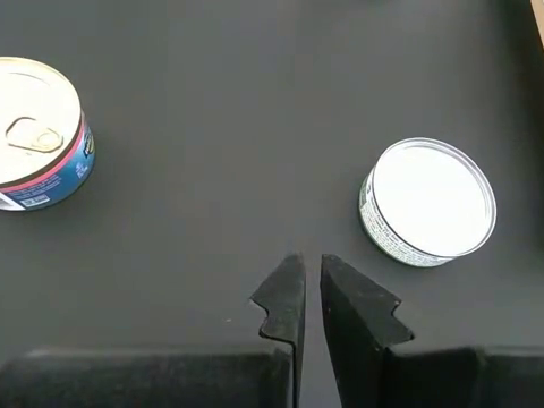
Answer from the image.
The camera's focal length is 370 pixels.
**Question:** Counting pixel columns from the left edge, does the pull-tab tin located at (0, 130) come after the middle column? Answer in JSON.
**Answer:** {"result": "no"}

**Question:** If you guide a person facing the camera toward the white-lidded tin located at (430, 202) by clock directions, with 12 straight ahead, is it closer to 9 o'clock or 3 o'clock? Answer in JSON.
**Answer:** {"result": "9 o'clock"}

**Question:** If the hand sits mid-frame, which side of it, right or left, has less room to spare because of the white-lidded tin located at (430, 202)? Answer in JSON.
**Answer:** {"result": "right"}

